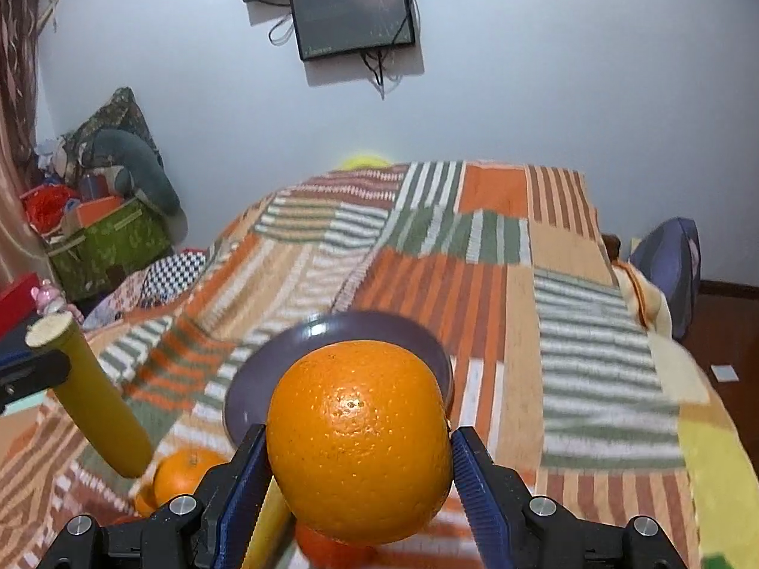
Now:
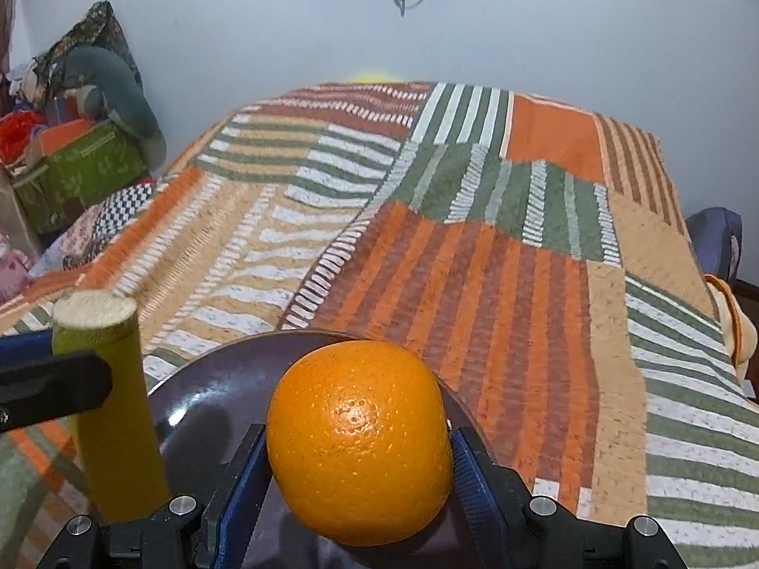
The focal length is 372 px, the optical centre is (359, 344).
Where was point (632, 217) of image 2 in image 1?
[546, 234]
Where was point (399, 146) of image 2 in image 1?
[387, 213]
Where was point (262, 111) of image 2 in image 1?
[292, 195]
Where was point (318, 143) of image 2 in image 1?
[336, 216]
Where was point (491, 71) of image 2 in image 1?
[458, 137]
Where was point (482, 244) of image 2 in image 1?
[439, 264]
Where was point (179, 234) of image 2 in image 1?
[252, 275]
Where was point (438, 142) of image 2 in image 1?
[412, 207]
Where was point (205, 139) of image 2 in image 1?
[252, 215]
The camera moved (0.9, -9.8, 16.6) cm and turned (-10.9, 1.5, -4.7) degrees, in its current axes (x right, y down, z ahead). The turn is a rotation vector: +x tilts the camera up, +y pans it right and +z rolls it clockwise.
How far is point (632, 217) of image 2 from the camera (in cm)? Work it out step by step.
Match in image 1: (546, 234)
Lens distortion: too large to triangulate
Depth ≈ 26.7 cm
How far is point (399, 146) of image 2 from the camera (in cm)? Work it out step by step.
Match in image 1: (387, 213)
Lens distortion: too large to triangulate
Depth ≈ 33.0 cm
